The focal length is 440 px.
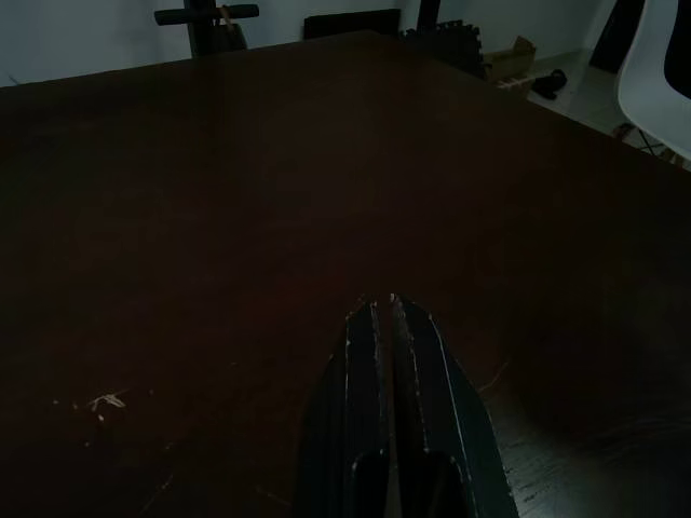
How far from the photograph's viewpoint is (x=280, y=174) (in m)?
0.339

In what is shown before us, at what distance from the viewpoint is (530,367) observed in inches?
8.67

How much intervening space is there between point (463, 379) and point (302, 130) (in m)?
0.353

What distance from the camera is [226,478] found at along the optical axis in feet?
0.563

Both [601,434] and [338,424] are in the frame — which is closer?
[338,424]

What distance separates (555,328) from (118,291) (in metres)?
0.242

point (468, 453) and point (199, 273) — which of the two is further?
point (199, 273)

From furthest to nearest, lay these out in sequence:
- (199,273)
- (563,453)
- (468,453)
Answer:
1. (199,273)
2. (563,453)
3. (468,453)

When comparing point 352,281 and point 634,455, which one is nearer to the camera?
point 634,455

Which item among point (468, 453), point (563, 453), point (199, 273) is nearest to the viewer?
point (468, 453)

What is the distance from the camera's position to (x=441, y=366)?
8.1cm

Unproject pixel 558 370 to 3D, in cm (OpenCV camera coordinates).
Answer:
(10.9, 5.7, 22.0)

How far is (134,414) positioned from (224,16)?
3.422 ft

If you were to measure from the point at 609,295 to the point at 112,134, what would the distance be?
1.296 ft

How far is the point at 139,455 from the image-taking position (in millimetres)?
176

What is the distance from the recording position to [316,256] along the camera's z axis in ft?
0.889

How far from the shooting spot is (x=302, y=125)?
0.406 meters

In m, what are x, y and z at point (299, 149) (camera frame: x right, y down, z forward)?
(-0.039, -0.093, 0.372)

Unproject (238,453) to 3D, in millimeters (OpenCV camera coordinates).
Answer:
(-44, 81, 179)

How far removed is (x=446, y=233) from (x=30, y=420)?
9.73 inches

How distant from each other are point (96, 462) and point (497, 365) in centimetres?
18.4

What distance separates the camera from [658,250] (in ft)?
0.993

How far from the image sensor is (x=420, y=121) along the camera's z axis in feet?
1.418
